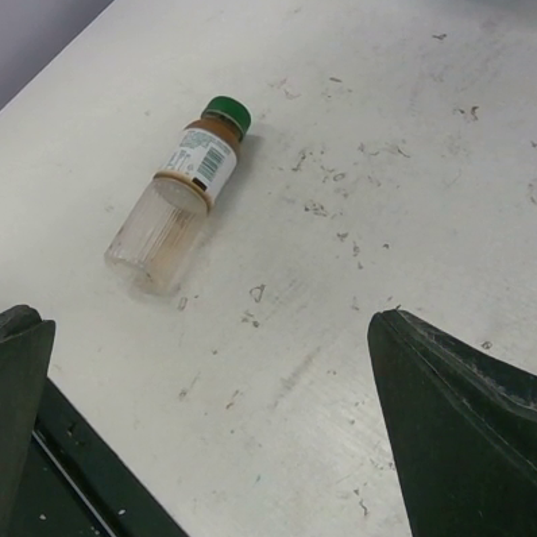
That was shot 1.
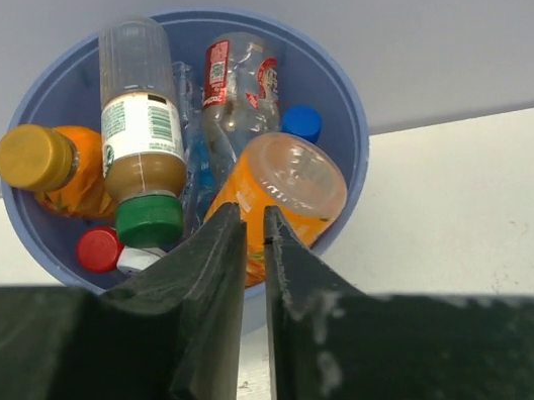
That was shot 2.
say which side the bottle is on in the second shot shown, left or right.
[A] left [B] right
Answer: A
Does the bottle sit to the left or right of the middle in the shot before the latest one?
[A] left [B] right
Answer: A
